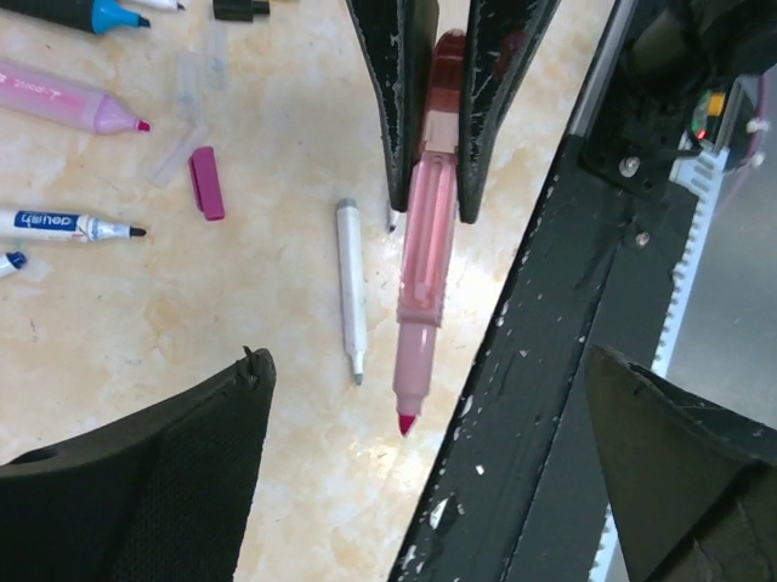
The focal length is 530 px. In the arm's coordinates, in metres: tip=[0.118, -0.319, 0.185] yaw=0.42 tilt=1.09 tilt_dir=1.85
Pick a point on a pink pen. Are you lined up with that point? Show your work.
Pink pen: at (434, 178)
Going straight down, the gripper lands at: (433, 359)
Error right in the picture ~ -0.003 m
Error up in the picture ~ 0.047 m
Picture right, in the arm's axes = (cos(yaw), sin(yaw)) = (cos(0.42), sin(0.42)) = (0.913, 0.408)
Picture up, in the arm's axes = (-sin(yaw), cos(yaw)) = (-0.408, 0.913)
Move = error right * picture right + error up * picture up = -0.003 * (0.913, 0.408) + 0.047 * (-0.408, 0.913) = (-0.022, 0.042) m
Target = tip + move = (0.118, -0.319) + (-0.022, 0.042) = (0.096, -0.277) m
Length of the move = sqrt((-0.022)**2 + 0.042**2) = 0.047 m
Lined up (within 0.02 m)? 0.047 >= 0.02, so no
